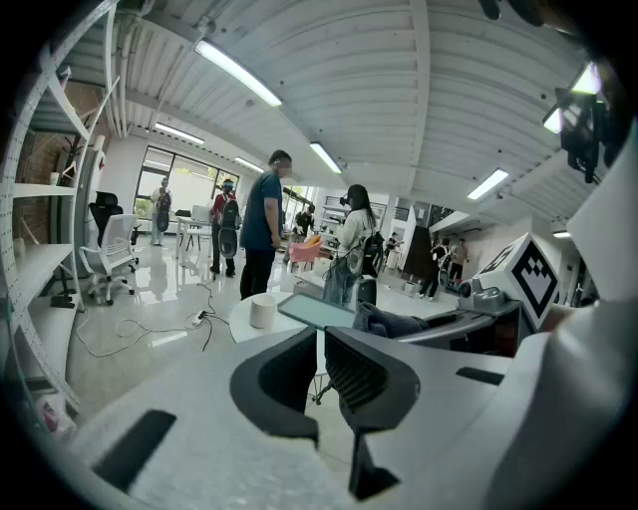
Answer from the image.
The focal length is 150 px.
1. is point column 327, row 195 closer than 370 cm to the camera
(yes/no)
no
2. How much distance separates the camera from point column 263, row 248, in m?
1.200 m
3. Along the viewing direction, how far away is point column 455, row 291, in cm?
377.5 cm
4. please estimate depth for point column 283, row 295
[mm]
729 mm
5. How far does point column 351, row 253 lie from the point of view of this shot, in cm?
121.0 cm
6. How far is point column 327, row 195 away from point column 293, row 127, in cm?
288.3 cm
